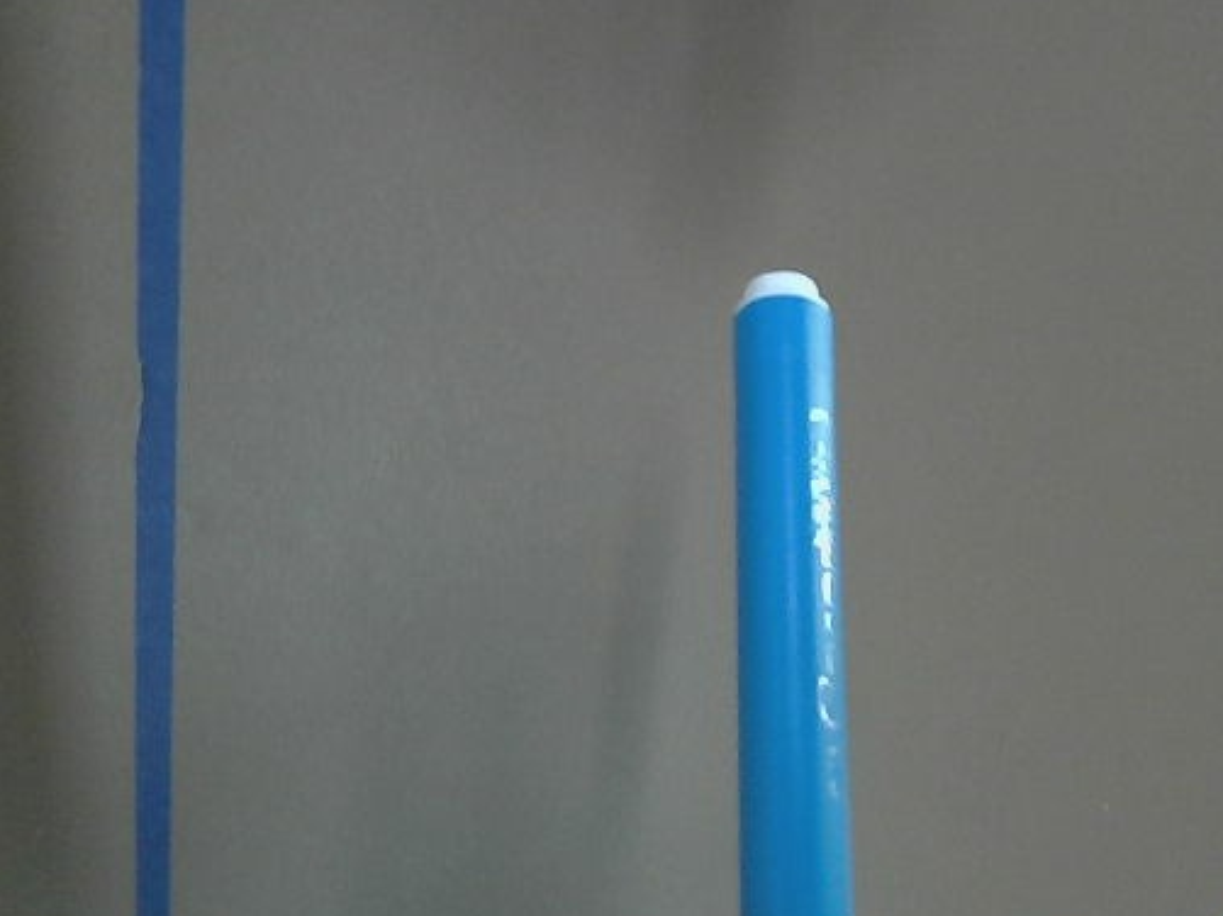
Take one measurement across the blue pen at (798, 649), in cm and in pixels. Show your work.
Physical span ~ 1.4 cm
Edges: (738, 651), (840, 648)
Span in the image = sqrt((840 - 738)**2 + (651 - 648)**2) = 102 px
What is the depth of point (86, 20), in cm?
26.2
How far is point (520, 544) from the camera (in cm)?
33.3
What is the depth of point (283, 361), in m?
0.300
